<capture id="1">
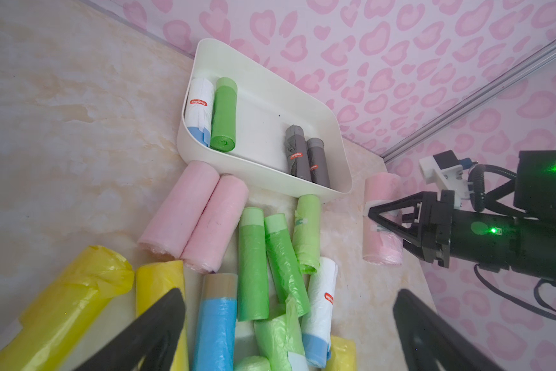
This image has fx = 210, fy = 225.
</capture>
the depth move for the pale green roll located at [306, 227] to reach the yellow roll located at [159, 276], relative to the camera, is closer
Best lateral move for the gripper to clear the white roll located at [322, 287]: left.
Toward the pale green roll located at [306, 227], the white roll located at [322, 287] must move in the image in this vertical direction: up.
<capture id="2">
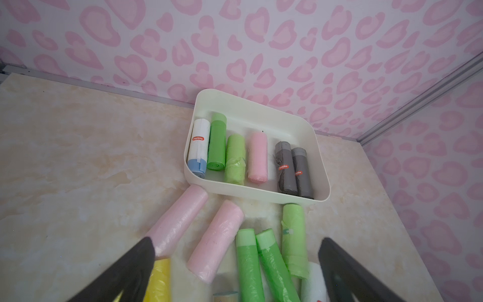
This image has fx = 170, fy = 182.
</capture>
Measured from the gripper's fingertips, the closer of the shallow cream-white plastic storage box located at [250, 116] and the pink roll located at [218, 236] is the pink roll.
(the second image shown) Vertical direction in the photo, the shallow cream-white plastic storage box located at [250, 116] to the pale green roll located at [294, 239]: down.
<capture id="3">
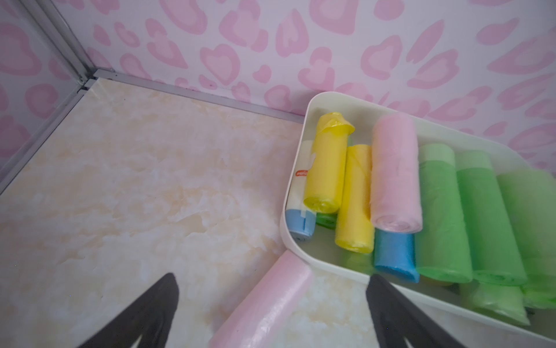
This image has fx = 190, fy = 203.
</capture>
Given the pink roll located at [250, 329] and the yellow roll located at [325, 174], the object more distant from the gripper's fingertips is the yellow roll.
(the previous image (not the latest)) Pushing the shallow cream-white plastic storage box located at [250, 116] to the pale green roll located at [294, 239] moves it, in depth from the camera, closer
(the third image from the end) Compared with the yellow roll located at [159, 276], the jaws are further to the right in the image.
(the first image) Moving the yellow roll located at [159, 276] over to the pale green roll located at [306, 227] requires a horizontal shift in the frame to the right.
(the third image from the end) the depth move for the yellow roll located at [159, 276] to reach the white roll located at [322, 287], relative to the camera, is farther
